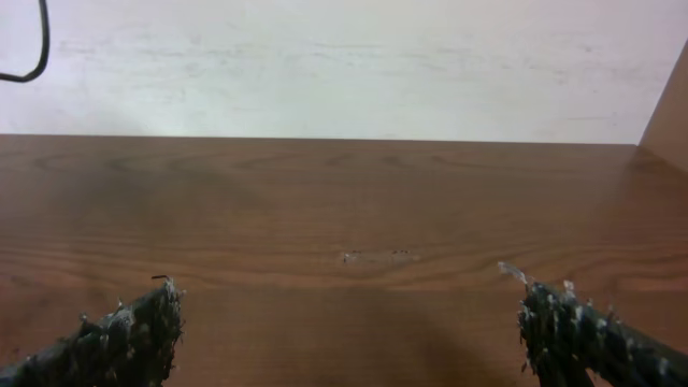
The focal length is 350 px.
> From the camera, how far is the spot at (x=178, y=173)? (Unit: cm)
It's roughly 50.1cm from the lens.
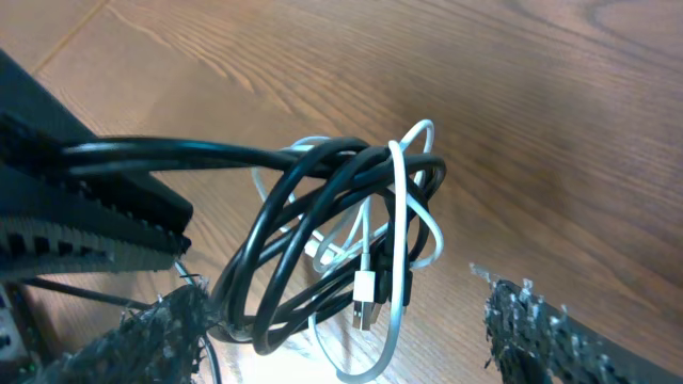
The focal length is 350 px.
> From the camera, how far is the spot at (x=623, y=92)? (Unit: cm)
It's roughly 30.5cm from the lens.
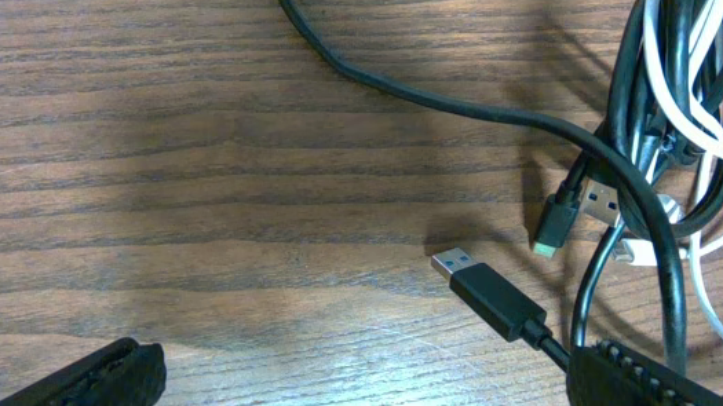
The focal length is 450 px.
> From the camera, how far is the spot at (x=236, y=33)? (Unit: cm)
It's roughly 15.6cm from the lens.
